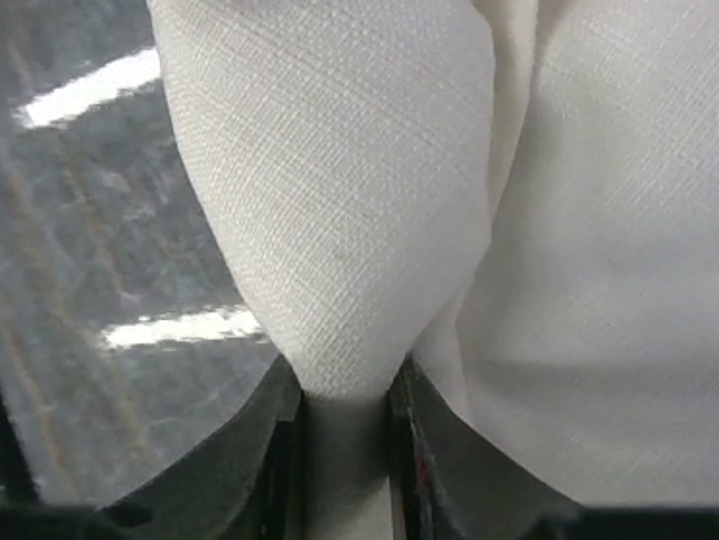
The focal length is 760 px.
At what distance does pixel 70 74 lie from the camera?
7.47 inches

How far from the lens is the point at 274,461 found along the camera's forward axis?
9.4cm

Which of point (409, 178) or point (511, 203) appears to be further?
point (511, 203)

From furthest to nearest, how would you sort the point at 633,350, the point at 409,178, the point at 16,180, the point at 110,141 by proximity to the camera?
the point at 16,180
the point at 110,141
the point at 633,350
the point at 409,178

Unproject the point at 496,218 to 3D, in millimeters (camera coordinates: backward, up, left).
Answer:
(-140, 9, -25)

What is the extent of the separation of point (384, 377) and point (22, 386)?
0.167 m

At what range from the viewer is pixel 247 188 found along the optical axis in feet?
0.383

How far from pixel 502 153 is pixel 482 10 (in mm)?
24

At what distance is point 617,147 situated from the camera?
12.3 centimetres

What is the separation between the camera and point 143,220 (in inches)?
7.53

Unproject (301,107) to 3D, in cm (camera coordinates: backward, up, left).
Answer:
(-11.1, 2.4, 0.8)

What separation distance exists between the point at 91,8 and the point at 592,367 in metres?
0.140

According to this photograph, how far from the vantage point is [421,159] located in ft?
0.368

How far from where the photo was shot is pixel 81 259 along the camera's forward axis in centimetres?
20.8

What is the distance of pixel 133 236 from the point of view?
0.638 ft

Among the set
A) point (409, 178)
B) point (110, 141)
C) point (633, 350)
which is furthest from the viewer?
point (110, 141)

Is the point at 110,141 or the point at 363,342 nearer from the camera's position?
the point at 363,342

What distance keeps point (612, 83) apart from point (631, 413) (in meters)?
0.060

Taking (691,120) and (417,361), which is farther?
(417,361)

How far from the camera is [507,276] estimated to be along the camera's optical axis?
0.466ft

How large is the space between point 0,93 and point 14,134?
0.011 metres

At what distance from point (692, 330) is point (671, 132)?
3.5 cm

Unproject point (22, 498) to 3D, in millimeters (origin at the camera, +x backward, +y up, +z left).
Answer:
(-264, -81, 119)
